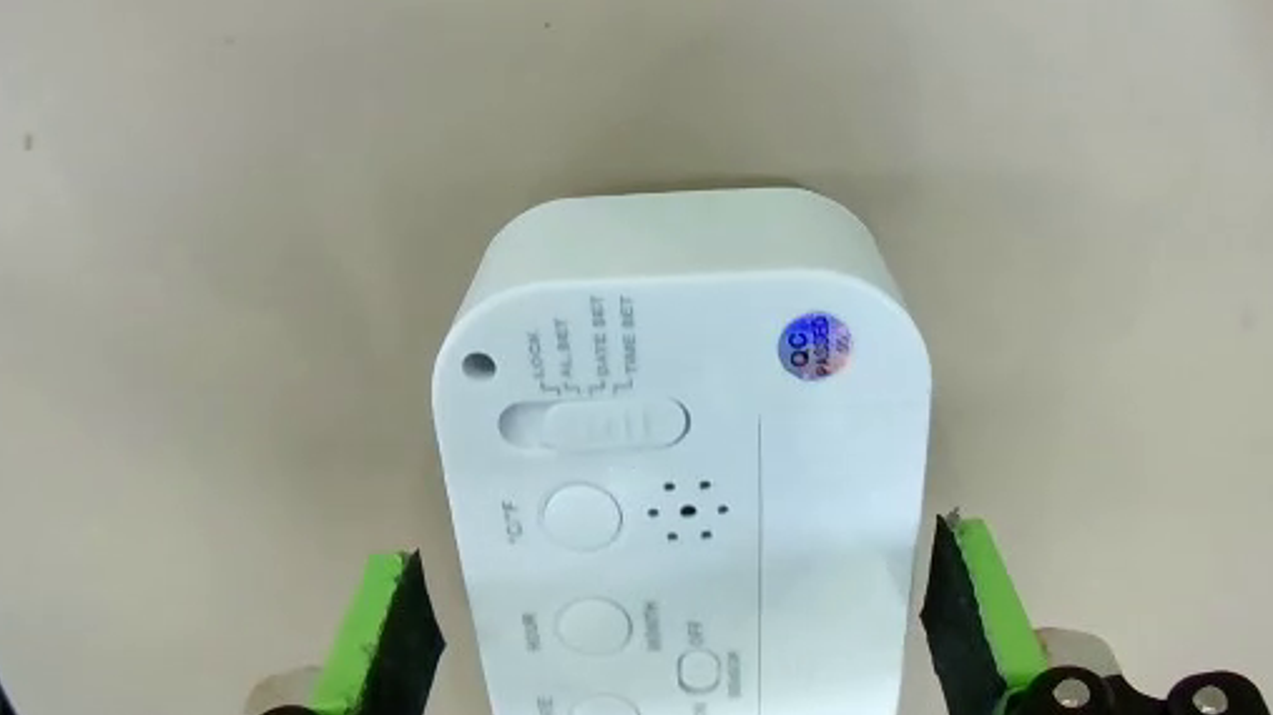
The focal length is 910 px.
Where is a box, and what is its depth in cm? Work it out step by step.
Location: (679, 475)
Edges: (459, 536), (918, 521)
Size in pixels = √((918 - 459)² + (536 - 521)²) = 459 px
True size ≈ 6.9 cm
Depth = focal length × true size / size in pixels = 910 × 6.9 / 459 = 13.7 cm
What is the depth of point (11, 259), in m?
0.175
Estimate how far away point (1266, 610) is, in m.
0.183
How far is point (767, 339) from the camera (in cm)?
11.9
